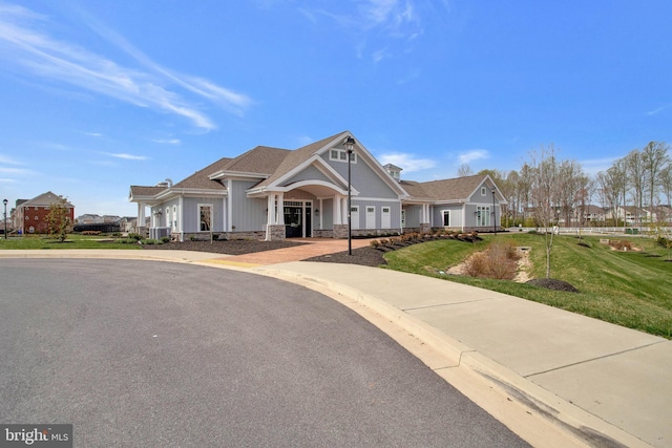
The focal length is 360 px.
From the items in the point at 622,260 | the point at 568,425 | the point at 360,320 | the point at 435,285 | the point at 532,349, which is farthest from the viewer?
the point at 622,260

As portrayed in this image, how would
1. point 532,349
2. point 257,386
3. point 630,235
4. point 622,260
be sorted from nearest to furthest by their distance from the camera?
point 257,386
point 532,349
point 622,260
point 630,235

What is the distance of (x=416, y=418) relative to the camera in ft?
10.5

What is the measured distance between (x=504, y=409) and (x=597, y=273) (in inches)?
604

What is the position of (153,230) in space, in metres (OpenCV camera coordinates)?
(-12.76, 0.44, 25.22)

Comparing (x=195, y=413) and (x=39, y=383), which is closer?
(x=195, y=413)

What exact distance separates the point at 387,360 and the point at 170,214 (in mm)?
24969

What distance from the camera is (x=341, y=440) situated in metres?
2.83

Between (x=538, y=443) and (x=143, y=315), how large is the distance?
247 inches

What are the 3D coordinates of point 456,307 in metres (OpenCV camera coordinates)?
(2.16, 1.51, 6.46)

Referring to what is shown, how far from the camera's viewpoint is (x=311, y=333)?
5484mm

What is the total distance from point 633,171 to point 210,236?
6117 cm

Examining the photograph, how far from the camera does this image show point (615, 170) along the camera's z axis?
57406 mm

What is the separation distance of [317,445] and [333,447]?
12cm

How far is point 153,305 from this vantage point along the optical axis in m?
7.25

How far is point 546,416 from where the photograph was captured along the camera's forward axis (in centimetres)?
313

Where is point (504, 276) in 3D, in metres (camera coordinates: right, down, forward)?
(7.42, 2.31, 15.85)

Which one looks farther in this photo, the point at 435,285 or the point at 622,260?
the point at 622,260

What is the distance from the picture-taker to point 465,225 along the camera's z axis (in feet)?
121

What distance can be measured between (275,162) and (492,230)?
25.4 meters

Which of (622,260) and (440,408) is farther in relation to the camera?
(622,260)

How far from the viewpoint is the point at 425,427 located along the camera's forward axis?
3043 millimetres

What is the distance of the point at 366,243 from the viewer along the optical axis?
68.9 feet
